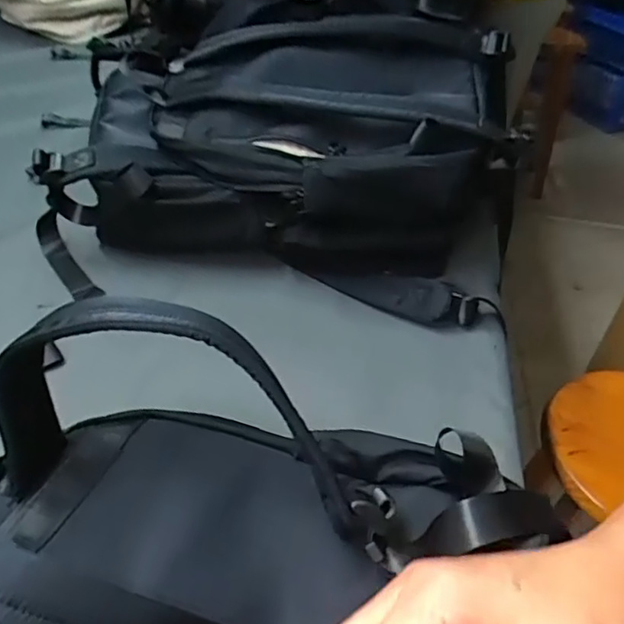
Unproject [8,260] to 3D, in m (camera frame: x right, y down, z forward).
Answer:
(-0.349, -0.059, 0.680)

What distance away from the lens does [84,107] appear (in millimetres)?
1009

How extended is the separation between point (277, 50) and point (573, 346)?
5.314ft

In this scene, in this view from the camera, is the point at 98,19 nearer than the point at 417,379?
No

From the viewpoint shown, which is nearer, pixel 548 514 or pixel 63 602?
pixel 63 602

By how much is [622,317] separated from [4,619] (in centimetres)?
161.2

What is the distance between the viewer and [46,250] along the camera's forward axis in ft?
2.260

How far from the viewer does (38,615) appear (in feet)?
0.769

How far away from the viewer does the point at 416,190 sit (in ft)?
1.937

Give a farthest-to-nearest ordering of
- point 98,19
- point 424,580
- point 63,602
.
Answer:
point 98,19
point 63,602
point 424,580

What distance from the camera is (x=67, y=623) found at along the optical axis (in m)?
0.236

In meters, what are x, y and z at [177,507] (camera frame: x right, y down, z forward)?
(-0.092, 0.134, 0.410)

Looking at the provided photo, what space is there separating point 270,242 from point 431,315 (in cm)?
19.3

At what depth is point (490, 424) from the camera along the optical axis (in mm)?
550

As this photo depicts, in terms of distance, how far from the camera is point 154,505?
0.410 metres

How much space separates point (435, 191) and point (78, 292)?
1.292ft

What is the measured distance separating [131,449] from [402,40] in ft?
1.917

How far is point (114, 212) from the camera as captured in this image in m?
0.643

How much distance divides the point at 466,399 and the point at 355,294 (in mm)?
168

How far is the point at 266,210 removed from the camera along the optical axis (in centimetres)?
63.3

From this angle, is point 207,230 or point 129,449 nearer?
point 129,449

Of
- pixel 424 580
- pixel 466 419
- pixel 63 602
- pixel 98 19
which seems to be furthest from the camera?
pixel 98 19

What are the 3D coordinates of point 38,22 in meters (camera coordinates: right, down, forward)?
(-0.669, -0.709, 1.449)
